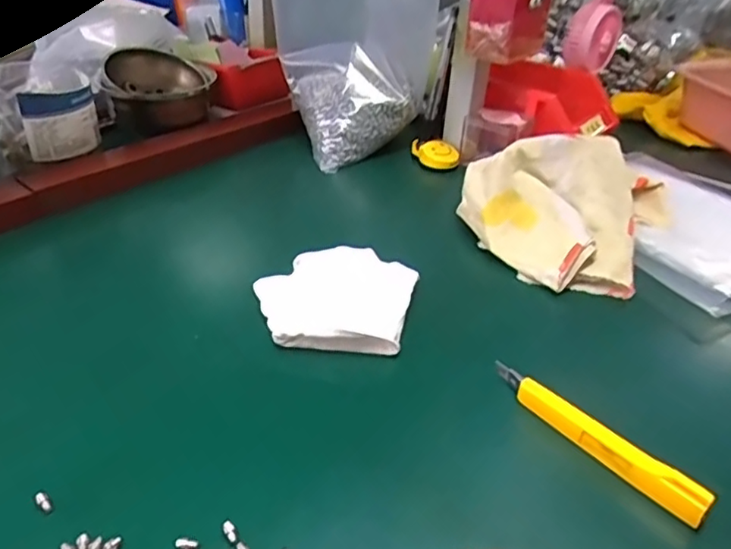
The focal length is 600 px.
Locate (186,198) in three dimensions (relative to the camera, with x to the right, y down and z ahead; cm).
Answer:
(-21.0, -9.0, 71.2)

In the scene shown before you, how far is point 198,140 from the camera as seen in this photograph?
708mm

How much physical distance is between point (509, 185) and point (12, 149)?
1.528 feet

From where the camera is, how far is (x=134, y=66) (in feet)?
2.266

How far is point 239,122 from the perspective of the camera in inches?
28.21

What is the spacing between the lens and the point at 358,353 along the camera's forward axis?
15.97 inches

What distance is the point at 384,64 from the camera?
650 millimetres

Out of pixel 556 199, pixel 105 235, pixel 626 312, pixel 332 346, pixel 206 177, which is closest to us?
pixel 332 346

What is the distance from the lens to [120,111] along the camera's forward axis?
0.660 metres

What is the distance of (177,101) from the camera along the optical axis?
0.654 m

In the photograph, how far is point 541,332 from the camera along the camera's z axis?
492 millimetres

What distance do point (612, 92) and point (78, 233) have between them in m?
0.759

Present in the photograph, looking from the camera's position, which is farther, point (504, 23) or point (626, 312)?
point (504, 23)

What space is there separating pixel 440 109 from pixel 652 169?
23.7 centimetres

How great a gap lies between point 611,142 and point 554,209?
106 mm

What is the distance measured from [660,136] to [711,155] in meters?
0.075

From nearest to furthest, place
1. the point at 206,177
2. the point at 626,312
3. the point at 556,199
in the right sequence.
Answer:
the point at 626,312 → the point at 556,199 → the point at 206,177

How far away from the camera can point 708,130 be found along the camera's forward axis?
805mm

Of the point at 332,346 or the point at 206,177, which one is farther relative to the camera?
the point at 206,177

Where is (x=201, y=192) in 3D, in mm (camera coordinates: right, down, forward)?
(-195, -97, 716)

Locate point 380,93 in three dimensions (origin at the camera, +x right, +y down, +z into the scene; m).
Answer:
(0.016, -0.197, 0.660)

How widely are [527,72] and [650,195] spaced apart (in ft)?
0.920

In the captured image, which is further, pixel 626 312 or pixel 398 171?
pixel 398 171
